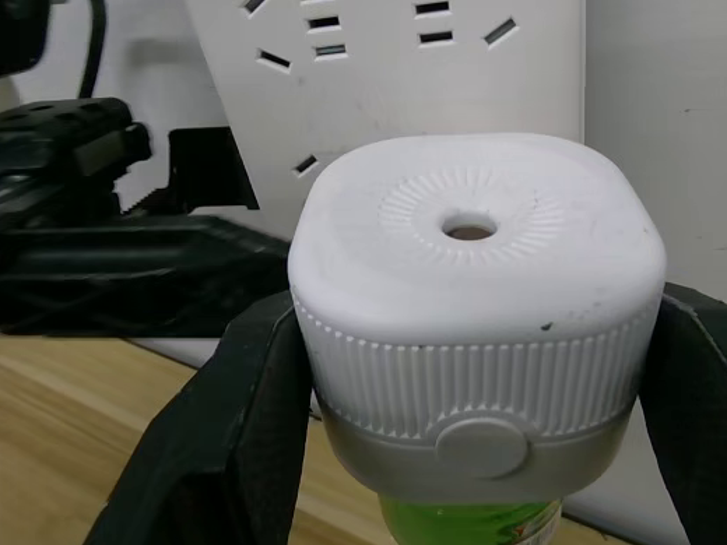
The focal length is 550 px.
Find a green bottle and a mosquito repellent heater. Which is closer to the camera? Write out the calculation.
Green bottle: pixel (471, 523), depth ≈ 9.7 cm
Mosquito repellent heater: pixel (474, 278), depth ≈ 7.2 cm
Depths: 7.2 < 9.7
Answer: mosquito repellent heater
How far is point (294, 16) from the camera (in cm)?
11.4
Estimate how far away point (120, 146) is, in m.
0.154
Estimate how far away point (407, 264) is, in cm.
7.5
